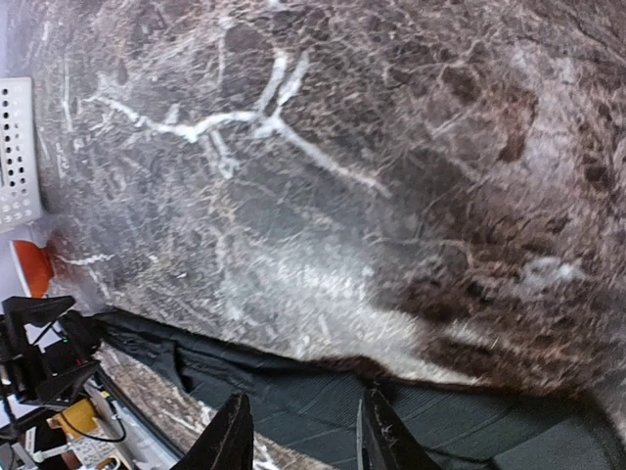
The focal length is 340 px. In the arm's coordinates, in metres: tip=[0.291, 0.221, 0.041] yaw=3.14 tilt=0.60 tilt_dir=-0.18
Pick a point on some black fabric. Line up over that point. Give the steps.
Black fabric: pixel (305, 403)
Going straight down, the gripper lands at: (354, 351)
Offset right in the picture ≈ -0.021 m
Offset up in the picture ≈ -0.042 m
Picture right, in the arm's axes = (cos(yaw), sin(yaw)) = (cos(3.14), sin(3.14)) = (-1.000, 0.002)
Picture up, in the arm's axes = (-sin(yaw), cos(yaw)) = (-0.002, -1.000)
Move = offset right × picture right + offset up × picture up = -0.021 × (-1.000, 0.002) + (-0.042) × (-0.002, -1.000) = (0.021, 0.042) m
Target = tip + move = (0.291, 0.221) + (0.021, 0.042) = (0.312, 0.263) m
Length of the move = √(0.021² + 0.042²) = 0.047 m
Lined up to begin with (within 0.02 m)? 0.047 ≥ 0.02, so no
